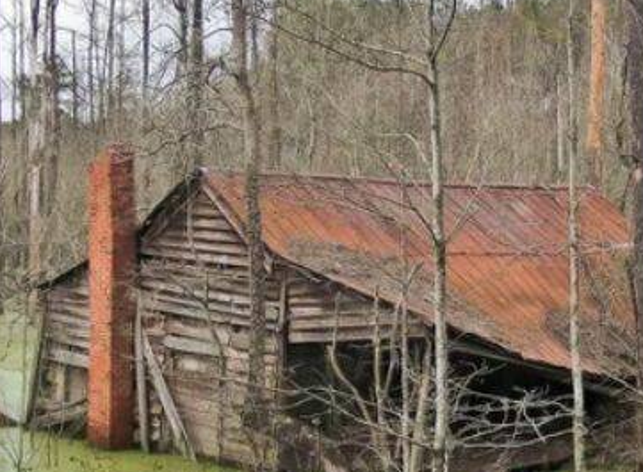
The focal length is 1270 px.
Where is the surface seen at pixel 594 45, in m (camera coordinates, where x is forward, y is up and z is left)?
(23.21, 3.49, -4.99)

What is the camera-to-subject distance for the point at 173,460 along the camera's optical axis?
52.1 feet

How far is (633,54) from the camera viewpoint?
14771 mm

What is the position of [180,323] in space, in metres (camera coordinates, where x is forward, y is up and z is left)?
(16.37, -1.12, 1.79)

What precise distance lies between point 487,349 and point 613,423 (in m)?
2.84

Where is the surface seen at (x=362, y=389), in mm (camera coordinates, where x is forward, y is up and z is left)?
(15757, -1904, -508)

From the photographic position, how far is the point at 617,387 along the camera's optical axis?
16.3 meters

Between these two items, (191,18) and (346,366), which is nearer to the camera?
(346,366)

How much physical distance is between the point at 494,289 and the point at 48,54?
2266 cm

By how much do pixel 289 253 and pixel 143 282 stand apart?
2.65 m

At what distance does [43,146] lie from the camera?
33315 millimetres

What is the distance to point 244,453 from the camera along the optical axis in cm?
1531

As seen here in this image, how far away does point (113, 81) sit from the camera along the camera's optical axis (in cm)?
4046

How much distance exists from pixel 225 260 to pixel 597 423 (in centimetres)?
497

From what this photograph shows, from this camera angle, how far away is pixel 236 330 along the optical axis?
1567cm

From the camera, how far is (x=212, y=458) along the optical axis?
15.8 m

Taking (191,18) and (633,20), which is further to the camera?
(191,18)

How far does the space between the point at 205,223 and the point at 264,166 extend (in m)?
10.7

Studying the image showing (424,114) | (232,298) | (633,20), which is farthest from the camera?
(424,114)

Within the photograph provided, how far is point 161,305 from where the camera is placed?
16.6 metres

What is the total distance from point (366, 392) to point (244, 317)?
1.79 meters

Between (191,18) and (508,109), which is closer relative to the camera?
(191,18)

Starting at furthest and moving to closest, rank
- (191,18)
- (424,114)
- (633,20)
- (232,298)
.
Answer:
(424,114) > (191,18) > (232,298) > (633,20)
